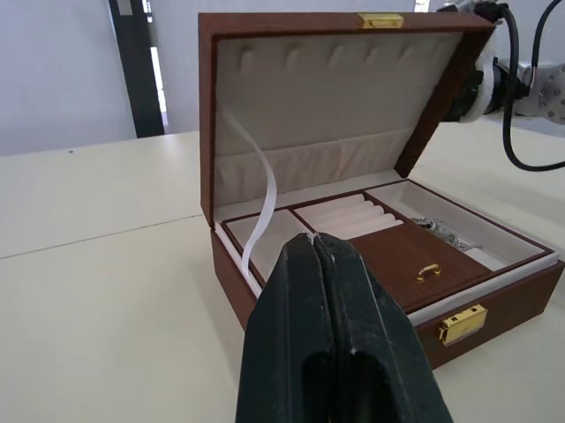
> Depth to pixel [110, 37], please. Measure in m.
about 0.745 m
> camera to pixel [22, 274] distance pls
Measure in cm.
about 32.8 cm
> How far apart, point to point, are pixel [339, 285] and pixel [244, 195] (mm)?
about 254 mm
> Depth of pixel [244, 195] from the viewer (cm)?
about 31.7 cm
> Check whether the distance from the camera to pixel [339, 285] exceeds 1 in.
yes
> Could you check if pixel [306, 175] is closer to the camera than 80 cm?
yes
